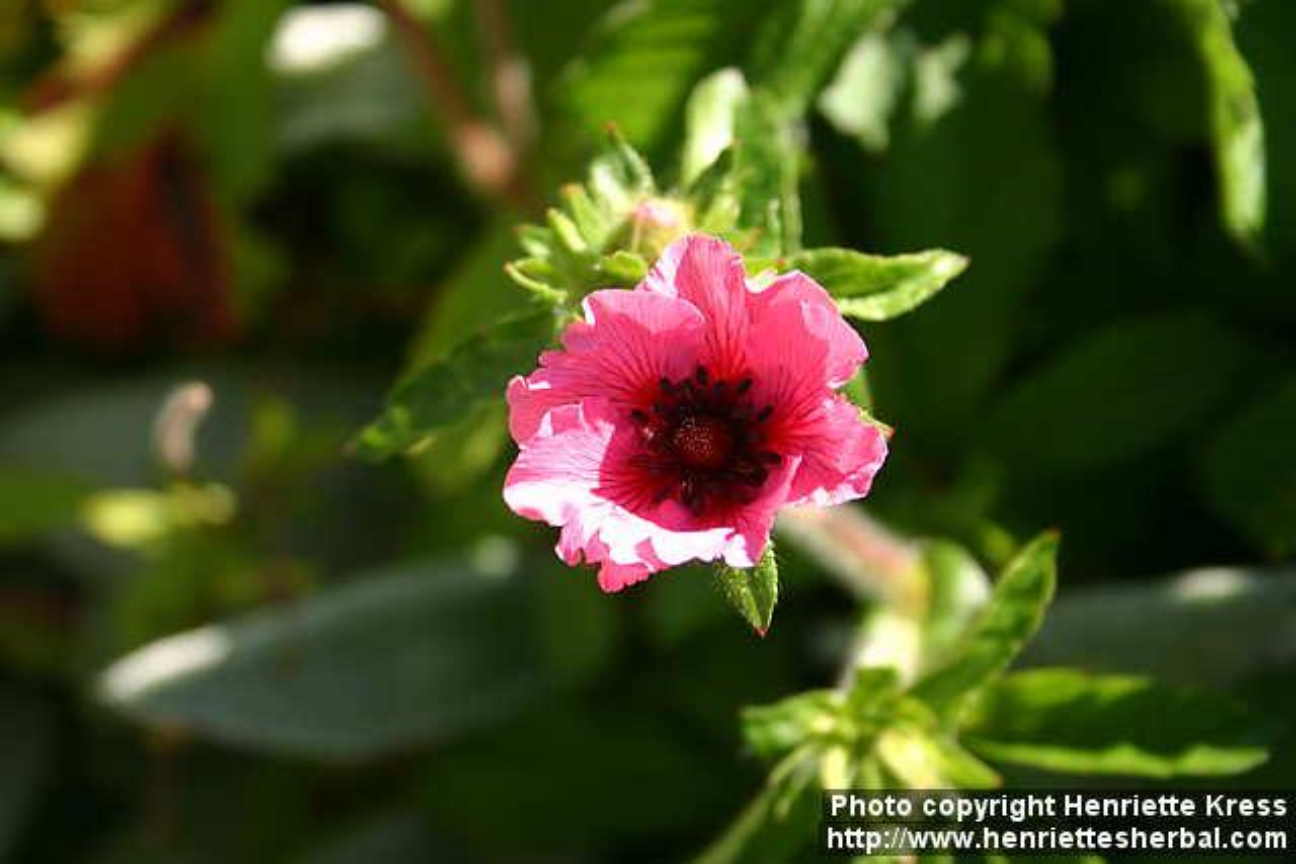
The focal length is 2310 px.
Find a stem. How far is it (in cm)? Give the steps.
Pixel: (859, 555)
Opposite edges: (784, 510), (926, 595)
Size in pixels = sqrt((926 - 784)**2 + (595 - 510)**2) = 165 px
Actual size ~ 1.3 cm
Distance = focal length * actual size / size in pixels = 2310 * 1.3 / 165 = 18.2 cm
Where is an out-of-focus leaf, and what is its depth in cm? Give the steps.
Pixel: (343, 666)
Opposite edges: (104, 699), (533, 642)
Size in pixels = sqrt((533 - 104)**2 + (699 - 642)**2) = 433 px
Actual size ~ 4.2 cm
Distance = focal length * actual size / size in pixels = 2310 * 4.2 / 433 = 22.4 cm
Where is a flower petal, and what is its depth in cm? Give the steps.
Pixel: (616, 508)
Opposite edges: (515, 462), (760, 553)
Size in pixels = sqrt((760 - 515)**2 + (553 - 462)**2) = 261 px
Actual size ~ 1.6 cm
Distance = focal length * actual size / size in pixels = 2310 * 1.6 / 261 = 14.2 cm
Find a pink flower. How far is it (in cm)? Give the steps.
Pixel: (691, 417)
Opposite edges: (509, 502), (857, 336)
Size in pixels = sqrt((857 - 509)**2 + (502 - 336)**2) = 386 px
Actual size ~ 2.5 cm
Distance = focal length * actual size / size in pixels = 2310 * 2.5 / 386 = 15.0 cm
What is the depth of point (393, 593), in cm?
22.2
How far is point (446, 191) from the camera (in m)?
0.25
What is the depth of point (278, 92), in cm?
23.6
